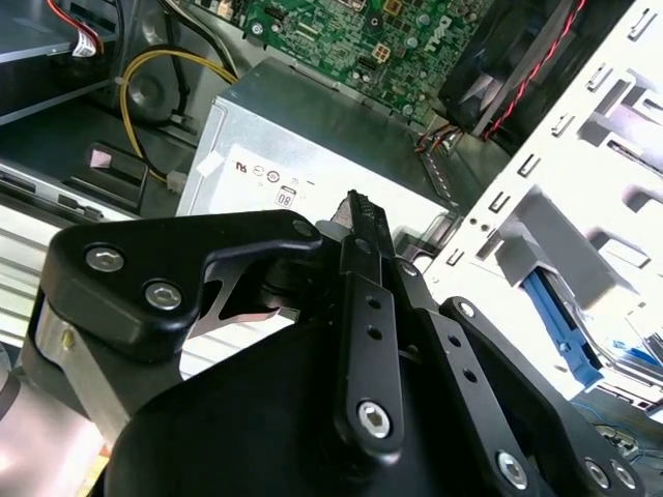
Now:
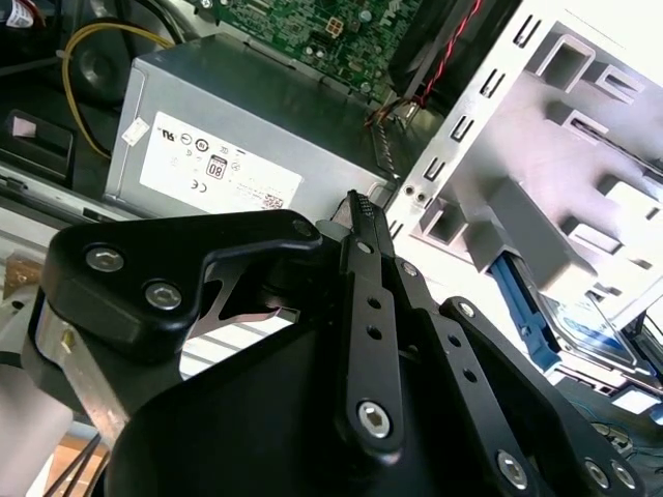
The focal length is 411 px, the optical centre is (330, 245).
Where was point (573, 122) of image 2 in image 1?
[609, 144]
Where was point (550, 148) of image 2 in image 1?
[583, 167]
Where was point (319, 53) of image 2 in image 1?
[365, 77]
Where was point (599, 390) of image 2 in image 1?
[637, 405]
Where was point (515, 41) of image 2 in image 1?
[586, 87]
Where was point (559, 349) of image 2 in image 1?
[601, 366]
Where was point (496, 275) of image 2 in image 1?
[530, 290]
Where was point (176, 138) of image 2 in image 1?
[249, 169]
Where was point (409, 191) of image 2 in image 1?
[473, 221]
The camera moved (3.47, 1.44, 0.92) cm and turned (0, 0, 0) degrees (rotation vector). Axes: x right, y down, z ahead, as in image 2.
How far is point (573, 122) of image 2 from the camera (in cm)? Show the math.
Match in image 1: (609, 144)
Lens distortion: small
Corrected for the turn = (609, 144) rotated by (0, 0, 0) degrees = (609, 144)
Shift in x = 609 - 573 = 36 px
Pixels from centre = 609 - 330 = 279 px
Depth = (focal length · move right - pixels from centre · move ahead) / shift = (411 · 3.47 - 279 · 0.92) / 36 = (1426.17 - 256.68) / 36 = 1169.49 / 36 = 32.5 cm
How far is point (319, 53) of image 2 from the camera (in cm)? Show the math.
Match in image 1: (365, 77)
Lens distortion: small
Corrected for the turn = (365, 77) rotated by (0, 0, 0) degrees = (365, 77)
Shift in x = 365 - 319 = 46 px
Pixels from centre = 365 - 330 = 35 px
Depth = (focal length · move right - pixels from centre · move ahead) / shift = (411 · 3.47 - 35 · 0.92) / 46 = (1426.17 - 32.2) / 46 = 1393.97 / 46 = 30.3 cm
